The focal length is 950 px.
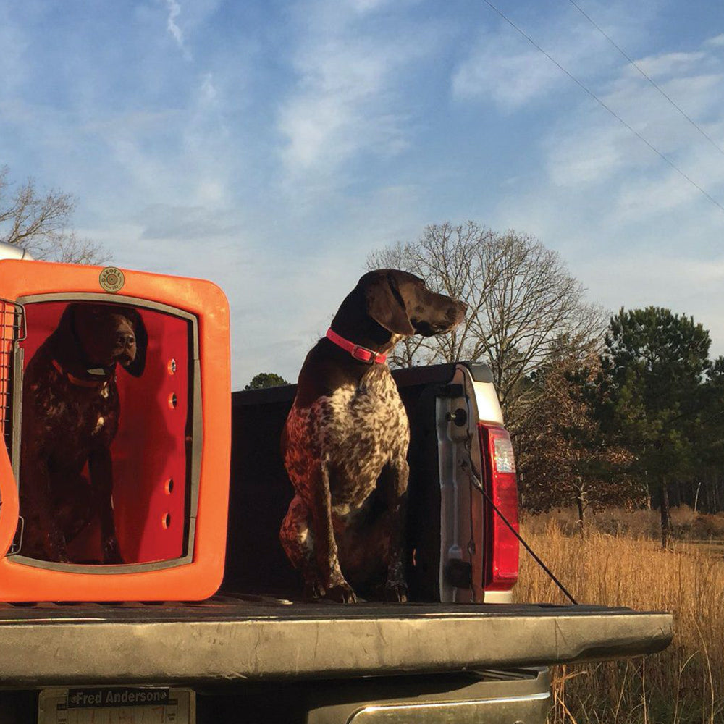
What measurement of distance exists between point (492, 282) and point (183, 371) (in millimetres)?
30751

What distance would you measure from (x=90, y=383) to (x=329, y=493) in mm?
962

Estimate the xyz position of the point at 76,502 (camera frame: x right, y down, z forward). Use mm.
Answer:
(-972, 479, 3236)

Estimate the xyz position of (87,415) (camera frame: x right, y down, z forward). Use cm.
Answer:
(-89, 17, 307)

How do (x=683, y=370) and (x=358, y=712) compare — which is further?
(x=683, y=370)

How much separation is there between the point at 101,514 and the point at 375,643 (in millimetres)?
1393

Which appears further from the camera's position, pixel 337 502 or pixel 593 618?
pixel 337 502

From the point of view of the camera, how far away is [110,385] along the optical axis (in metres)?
3.14

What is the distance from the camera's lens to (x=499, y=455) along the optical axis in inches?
118

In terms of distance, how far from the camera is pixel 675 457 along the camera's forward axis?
3112 cm

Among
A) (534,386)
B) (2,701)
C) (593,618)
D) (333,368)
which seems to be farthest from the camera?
(534,386)

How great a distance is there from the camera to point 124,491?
10.4 feet

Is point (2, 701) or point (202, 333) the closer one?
point (2, 701)

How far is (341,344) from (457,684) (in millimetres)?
1579

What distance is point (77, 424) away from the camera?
306 centimetres

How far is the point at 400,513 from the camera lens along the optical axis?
3447 millimetres

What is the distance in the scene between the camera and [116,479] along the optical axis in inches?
128

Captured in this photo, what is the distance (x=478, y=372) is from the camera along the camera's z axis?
3.11m

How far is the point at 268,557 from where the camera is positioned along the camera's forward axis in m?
3.87

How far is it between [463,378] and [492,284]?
98.8ft

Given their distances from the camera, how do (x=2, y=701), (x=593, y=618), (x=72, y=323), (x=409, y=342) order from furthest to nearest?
(x=409, y=342), (x=72, y=323), (x=593, y=618), (x=2, y=701)

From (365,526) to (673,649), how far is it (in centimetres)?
361

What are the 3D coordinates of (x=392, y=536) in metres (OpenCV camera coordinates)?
(0.11, 0.63, 3.41)
